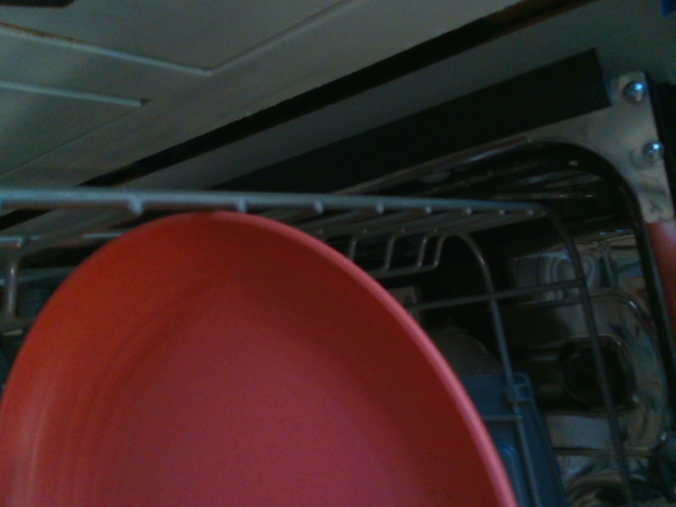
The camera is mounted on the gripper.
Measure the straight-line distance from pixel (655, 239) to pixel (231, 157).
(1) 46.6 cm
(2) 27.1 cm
2

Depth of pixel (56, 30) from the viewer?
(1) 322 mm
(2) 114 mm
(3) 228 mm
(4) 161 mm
3

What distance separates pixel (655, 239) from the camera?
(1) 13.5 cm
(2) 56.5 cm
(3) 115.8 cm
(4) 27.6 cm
4

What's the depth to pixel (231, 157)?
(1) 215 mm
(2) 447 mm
2

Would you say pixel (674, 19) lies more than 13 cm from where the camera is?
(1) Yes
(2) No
1

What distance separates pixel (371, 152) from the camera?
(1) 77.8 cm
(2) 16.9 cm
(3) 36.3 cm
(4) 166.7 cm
3

